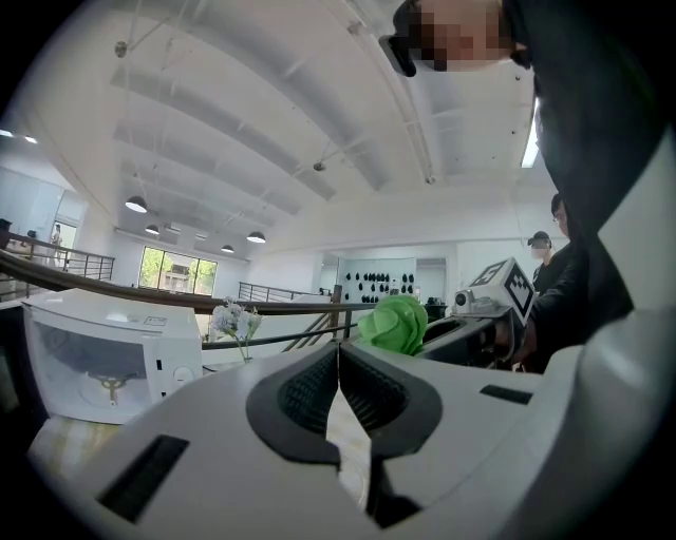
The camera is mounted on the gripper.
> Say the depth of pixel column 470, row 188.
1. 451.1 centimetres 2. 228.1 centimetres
2
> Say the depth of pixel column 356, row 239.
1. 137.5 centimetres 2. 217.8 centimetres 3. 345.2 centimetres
3
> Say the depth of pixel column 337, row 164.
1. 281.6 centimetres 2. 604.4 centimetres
1
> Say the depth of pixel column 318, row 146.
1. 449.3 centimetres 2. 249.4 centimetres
2
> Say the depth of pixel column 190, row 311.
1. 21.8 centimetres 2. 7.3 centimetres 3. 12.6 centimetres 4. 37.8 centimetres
4
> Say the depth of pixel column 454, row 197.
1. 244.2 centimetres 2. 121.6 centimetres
1
